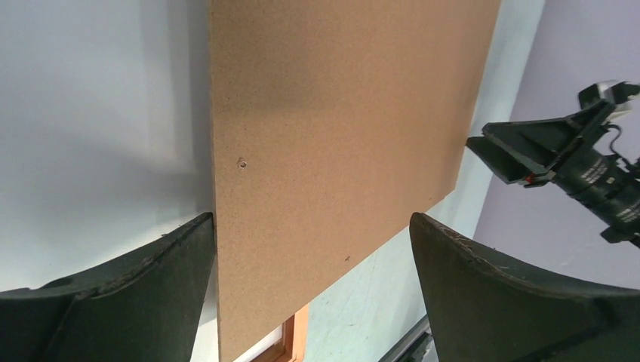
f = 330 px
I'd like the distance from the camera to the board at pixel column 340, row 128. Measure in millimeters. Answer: That's 212 millimeters.
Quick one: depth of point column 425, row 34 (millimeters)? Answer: It's 273 millimeters away.
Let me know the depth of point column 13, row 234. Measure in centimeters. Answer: 10.9 centimeters, roughly.
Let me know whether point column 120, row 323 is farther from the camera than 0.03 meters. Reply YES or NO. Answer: YES.
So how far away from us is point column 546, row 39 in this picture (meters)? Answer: About 0.616 meters from the camera.
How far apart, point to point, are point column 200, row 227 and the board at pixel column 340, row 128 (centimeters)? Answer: Roughly 11.9 centimeters.
